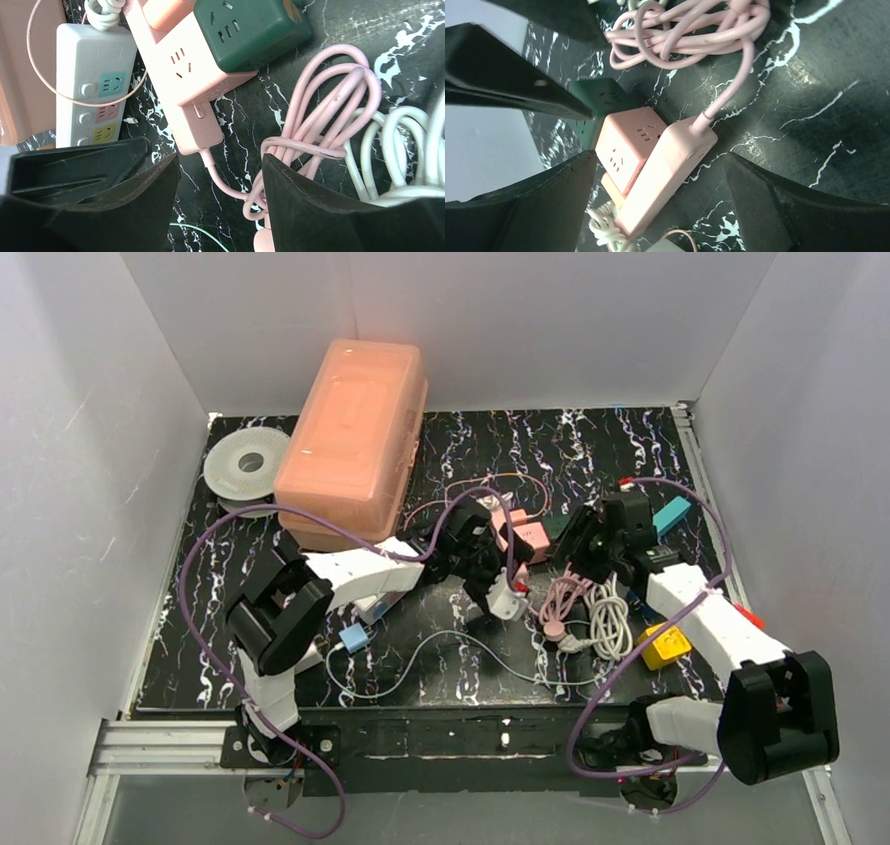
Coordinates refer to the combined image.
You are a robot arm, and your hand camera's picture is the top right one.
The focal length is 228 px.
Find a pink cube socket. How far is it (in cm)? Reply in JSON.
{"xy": [634, 139], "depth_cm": 20.6}
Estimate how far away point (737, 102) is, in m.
0.190
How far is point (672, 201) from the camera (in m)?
0.265
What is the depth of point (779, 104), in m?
0.167
